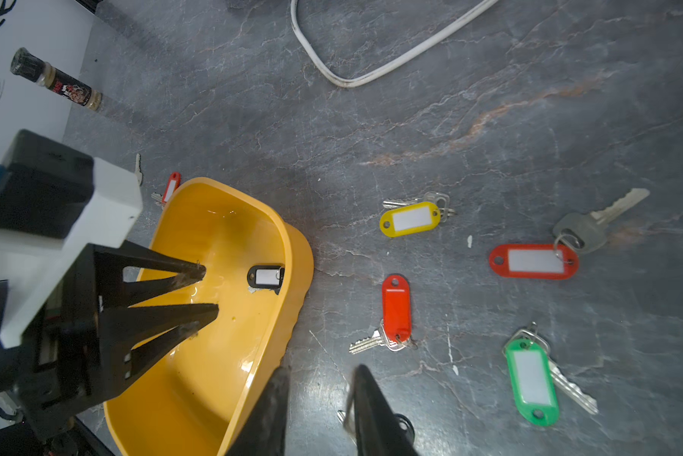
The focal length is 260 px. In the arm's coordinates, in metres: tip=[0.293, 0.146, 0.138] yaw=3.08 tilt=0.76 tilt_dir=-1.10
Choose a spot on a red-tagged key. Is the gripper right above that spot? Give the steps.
Red-tagged key: at (395, 288)
Going straight down, the gripper lands at: (390, 319)
Gap right in the image ≈ 0.005 m
Gap up in the image ≈ 0.023 m
Image right, in the arm's axes = (cos(yaw), sin(yaw)) = (cos(3.08), sin(3.08)) = (-0.998, 0.062)
Image up, in the arm's axes = (-sin(yaw), cos(yaw)) = (-0.062, -0.998)
Move = gap right * image right + gap up * image up = 0.005 * (-0.998, 0.062) + 0.023 * (-0.062, -0.998) = (-0.006, -0.023) m
New position = tip + move = (0.293, 0.146) + (-0.006, -0.023) = (0.287, 0.123) m
Length of the move = sqrt((-0.006)^2 + (-0.023)^2) = 0.024 m
Lined up (within 0.02 m)? 0.024 >= 0.02, so no
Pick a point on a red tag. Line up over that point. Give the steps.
Red tag: at (516, 260)
Going straight down, the gripper lands at: (390, 319)
Gap right in the image ≈ 0.089 m
Gap up in the image ≈ 0.044 m
Image right, in the arm's axes = (cos(yaw), sin(yaw)) = (cos(3.08), sin(3.08)) = (-0.998, 0.062)
Image up, in the arm's axes = (-sin(yaw), cos(yaw)) = (-0.062, -0.998)
Move = gap right * image right + gap up * image up = 0.089 * (-0.998, 0.062) + 0.044 * (-0.062, -0.998) = (-0.092, -0.038) m
New position = tip + move = (0.293, 0.146) + (-0.092, -0.038) = (0.201, 0.108) m
Length of the move = sqrt((-0.092)^2 + (-0.038)^2) = 0.100 m
Lined up before the move (within 0.02 m)? 0.100 >= 0.02, so no
